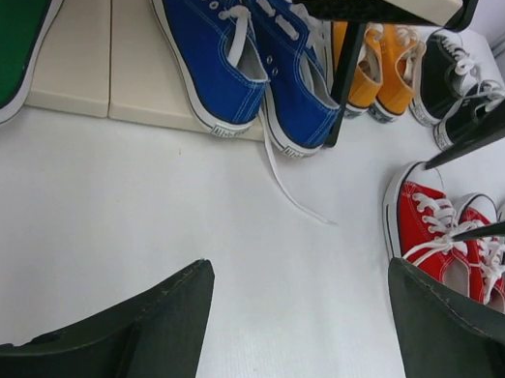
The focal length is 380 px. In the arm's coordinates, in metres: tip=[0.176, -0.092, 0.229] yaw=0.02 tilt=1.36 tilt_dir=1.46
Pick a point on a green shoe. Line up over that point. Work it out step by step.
Green shoe: at (17, 14)
Spot straight below the gripper: (175, 340)
Gap right in the image ≈ -0.167 m
Gap up in the image ≈ 0.221 m
Image right, in the arm's axes = (cos(yaw), sin(yaw)) = (cos(0.02), sin(0.02)) = (1.000, 0.020)
Image up, in the arm's axes = (-sin(yaw), cos(yaw)) = (-0.020, 1.000)
Move = gap right · image right + gap up · image up = -0.167 · (1.000, 0.020) + 0.221 · (-0.020, 1.000) = (-0.171, 0.218) m
New position = tip + move = (0.176, -0.092) + (-0.171, 0.218) = (0.005, 0.126) m
Length of the move = √((-0.171)² + 0.218²) = 0.277 m
Already lined up (within 0.02 m)? 0.277 ≥ 0.02, so no
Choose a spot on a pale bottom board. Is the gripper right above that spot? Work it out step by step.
Pale bottom board: at (72, 72)
Spot straight below the gripper: (175, 340)
Gap right in the image ≈ -0.129 m
Gap up in the image ≈ 0.216 m
Image right, in the arm's axes = (cos(yaw), sin(yaw)) = (cos(0.02), sin(0.02)) = (1.000, 0.020)
Image up, in the arm's axes = (-sin(yaw), cos(yaw)) = (-0.020, 1.000)
Move = gap right · image right + gap up · image up = -0.129 · (1.000, 0.020) + 0.216 · (-0.020, 1.000) = (-0.133, 0.213) m
New position = tip + move = (0.176, -0.092) + (-0.133, 0.213) = (0.043, 0.121) m
Length of the move = √((-0.133)² + 0.213²) = 0.251 m
Lined up (within 0.02 m)? 0.251 ≥ 0.02, so no
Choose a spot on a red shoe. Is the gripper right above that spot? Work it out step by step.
Red shoe: at (420, 224)
Spot straight below the gripper: (175, 340)
Gap right in the image ≈ 0.268 m
Gap up in the image ≈ 0.152 m
Image right, in the arm's axes = (cos(yaw), sin(yaw)) = (cos(0.02), sin(0.02)) = (1.000, 0.020)
Image up, in the arm's axes = (-sin(yaw), cos(yaw)) = (-0.020, 1.000)
Move = gap right · image right + gap up · image up = 0.268 · (1.000, 0.020) + 0.152 · (-0.020, 1.000) = (0.265, 0.157) m
New position = tip + move = (0.176, -0.092) + (0.265, 0.157) = (0.441, 0.065) m
Length of the move = √(0.265² + 0.157²) = 0.308 m
Lined up (within 0.02 m)? 0.308 ≥ 0.02, so no
